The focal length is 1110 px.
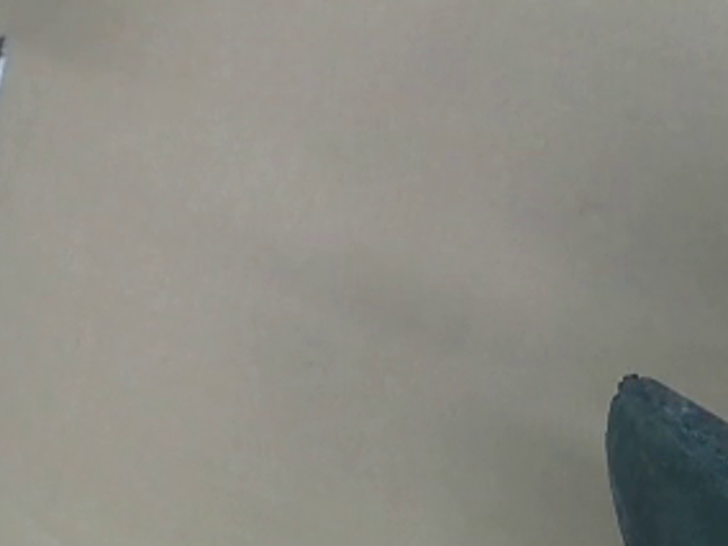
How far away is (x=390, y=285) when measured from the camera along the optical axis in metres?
0.240

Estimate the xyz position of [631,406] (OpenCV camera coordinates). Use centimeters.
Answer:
(3.3, 1.6, 13.9)

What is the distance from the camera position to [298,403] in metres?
0.253

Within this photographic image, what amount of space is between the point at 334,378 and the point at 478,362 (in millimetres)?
35

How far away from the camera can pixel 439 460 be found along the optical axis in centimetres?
23.4

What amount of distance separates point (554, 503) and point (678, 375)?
0.118ft

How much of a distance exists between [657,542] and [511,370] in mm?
99

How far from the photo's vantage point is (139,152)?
0.914 ft

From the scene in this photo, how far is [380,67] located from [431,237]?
3.9 centimetres

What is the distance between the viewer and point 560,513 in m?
0.219

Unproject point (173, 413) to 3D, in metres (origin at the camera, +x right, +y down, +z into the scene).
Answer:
(-0.047, 0.035, 0.273)

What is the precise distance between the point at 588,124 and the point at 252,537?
0.122 metres

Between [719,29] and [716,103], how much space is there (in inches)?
0.53

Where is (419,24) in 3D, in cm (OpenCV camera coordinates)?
(1.1, -5.3, 23.5)

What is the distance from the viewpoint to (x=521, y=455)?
0.224 m

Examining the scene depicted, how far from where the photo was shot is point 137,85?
0.278m

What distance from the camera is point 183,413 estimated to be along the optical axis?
27.1 centimetres

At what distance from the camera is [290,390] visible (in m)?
0.254

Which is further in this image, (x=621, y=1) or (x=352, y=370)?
(x=352, y=370)
